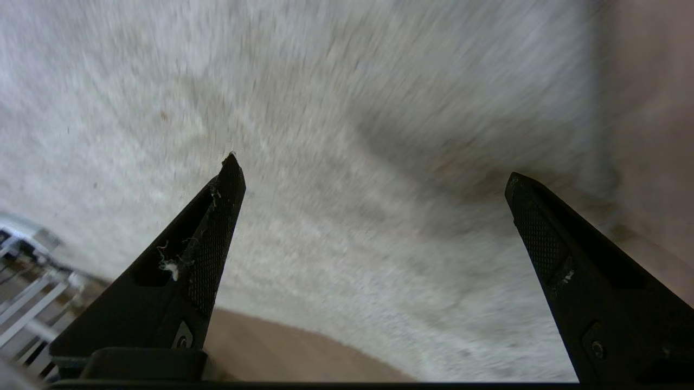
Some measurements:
Which is the more distant of point (89,169) and point (101,219)?
A: point (89,169)
B: point (101,219)
B

Point (47,124) and point (143,230): distance?
A: 0.153 metres
B: 0.099 metres
A

When you look at this photo, can you tell me which of the two, point (55,212) or point (143,142), is positioned farther away from the camera that took it?
A: point (143,142)
B: point (55,212)
B

I need to know which is nearer the camera, point (159,189) or point (143,230).
A: point (159,189)
B: point (143,230)
A

